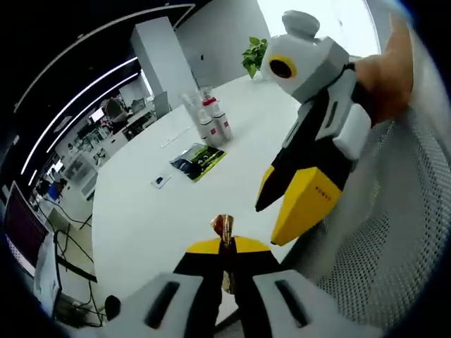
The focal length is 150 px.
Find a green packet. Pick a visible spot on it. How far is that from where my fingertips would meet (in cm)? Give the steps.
Where the fingertips would meet: at (225, 226), depth ≈ 12.4 cm
Green packet: at (201, 158), depth ≈ 40.3 cm
Ahead = object depth − fingertip depth = 40.3 − 12.4 = 27.9 cm
Right of the fingertips ≈ -7.2 cm
Down from the fingertips ≈ -8.1 cm
Straight-line distance = √(ahead² + right² + down²) = √(27.9² + (-7.2)² + (-8.1)²) = 29.9 cm
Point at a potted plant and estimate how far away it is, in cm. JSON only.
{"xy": [252, 56], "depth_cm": 75.4}
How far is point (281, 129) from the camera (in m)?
0.401
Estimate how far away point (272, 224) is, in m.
0.215
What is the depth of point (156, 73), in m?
2.081
